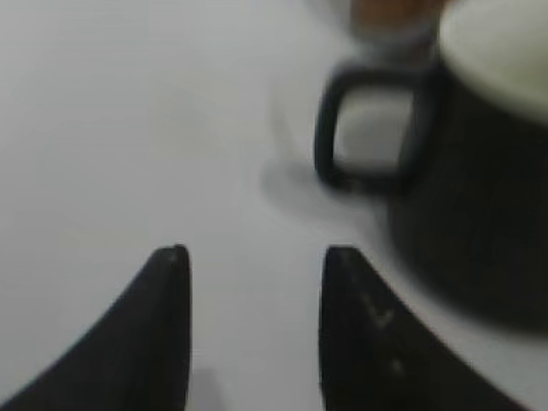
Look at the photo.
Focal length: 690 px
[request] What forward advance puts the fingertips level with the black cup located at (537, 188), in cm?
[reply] It's 5.8 cm.
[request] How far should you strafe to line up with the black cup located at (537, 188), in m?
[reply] Probably 0.072 m right.
